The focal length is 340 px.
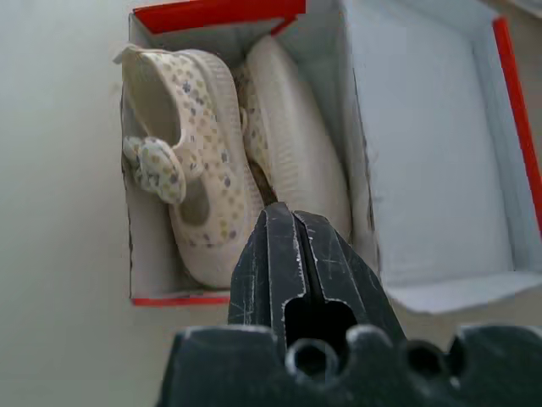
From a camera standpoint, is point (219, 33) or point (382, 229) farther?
point (219, 33)

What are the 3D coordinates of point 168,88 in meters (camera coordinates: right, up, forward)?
(-0.057, 0.067, 0.193)

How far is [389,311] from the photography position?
0.062m

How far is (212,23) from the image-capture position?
236mm

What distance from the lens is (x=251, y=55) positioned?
0.245 meters

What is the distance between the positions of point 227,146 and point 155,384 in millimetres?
176

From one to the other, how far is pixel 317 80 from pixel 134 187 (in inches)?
5.97

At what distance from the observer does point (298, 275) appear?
0.063m

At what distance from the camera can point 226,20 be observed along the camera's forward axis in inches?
9.27

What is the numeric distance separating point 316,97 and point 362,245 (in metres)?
0.117

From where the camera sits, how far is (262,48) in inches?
9.45

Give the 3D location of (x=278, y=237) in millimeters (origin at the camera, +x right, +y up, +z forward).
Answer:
(2, -7, 72)

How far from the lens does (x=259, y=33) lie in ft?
0.800

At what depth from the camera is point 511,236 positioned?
0.228 metres

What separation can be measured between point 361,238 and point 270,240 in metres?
0.136

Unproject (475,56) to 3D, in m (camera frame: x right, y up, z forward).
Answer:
(0.154, 0.109, 0.246)

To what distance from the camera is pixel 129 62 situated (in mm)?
196

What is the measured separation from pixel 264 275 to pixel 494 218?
0.222m

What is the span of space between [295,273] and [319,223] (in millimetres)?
17
